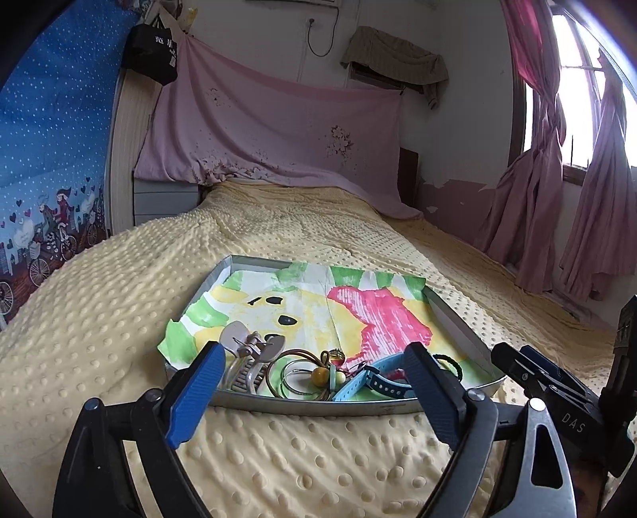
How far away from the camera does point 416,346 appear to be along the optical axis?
98 mm

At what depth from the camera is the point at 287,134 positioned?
141.8 cm

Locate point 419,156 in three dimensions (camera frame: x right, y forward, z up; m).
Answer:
(0.821, 1.641, 0.954)

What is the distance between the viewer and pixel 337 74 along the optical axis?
1336 mm

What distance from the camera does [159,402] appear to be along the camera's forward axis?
0.201ft

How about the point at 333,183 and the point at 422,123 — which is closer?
the point at 333,183

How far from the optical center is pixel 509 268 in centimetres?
85.8

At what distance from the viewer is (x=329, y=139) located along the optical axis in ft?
4.90

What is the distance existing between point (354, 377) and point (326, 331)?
0.324 feet

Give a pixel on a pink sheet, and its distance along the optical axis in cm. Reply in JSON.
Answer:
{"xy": [279, 135], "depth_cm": 140.3}

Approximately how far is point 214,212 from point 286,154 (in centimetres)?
93.3

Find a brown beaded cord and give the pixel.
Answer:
(307, 374)

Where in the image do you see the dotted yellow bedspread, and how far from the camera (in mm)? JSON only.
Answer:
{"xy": [318, 458], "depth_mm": 141}

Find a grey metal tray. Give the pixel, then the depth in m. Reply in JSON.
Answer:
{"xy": [458, 319], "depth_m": 0.324}

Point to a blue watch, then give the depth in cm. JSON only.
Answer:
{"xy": [374, 381], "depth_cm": 20.7}

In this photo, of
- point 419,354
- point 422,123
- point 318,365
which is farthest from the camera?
point 422,123

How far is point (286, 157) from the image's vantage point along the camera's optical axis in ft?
4.58

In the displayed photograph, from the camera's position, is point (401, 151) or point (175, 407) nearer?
point (175, 407)

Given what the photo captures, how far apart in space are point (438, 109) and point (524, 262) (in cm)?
140.4

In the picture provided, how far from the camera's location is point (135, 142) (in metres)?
0.94

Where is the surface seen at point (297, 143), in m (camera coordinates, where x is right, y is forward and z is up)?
(-0.111, 1.449, 0.890)

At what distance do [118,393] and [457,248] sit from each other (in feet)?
4.21
